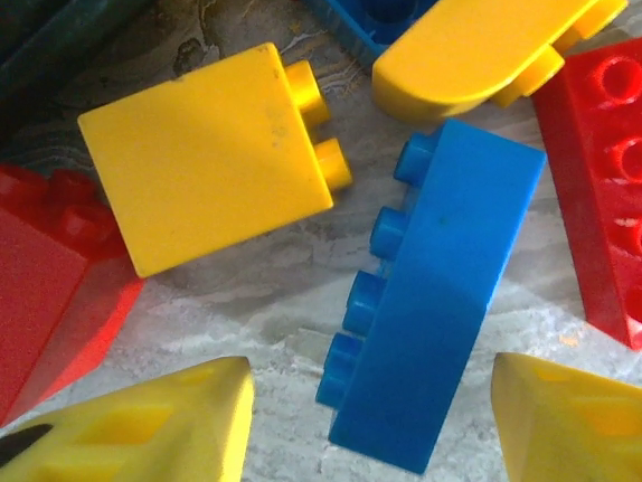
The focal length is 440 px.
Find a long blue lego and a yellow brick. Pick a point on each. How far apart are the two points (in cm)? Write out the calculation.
Long blue lego: pixel (442, 282), depth ≈ 7.9 cm
Yellow brick: pixel (206, 169), depth ≈ 7.9 cm
Gap in the image plane ≈ 4.7 cm
Depth gap = 7.9 - 7.9 = 0.0 cm
Total distance = sqrt(gap in the image plane^2 + depth gap^2) = sqrt(4.7^2 + 0.0^2) = 4.7 cm
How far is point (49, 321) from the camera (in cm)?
8.1
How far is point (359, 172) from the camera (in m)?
0.11
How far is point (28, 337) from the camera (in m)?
0.08
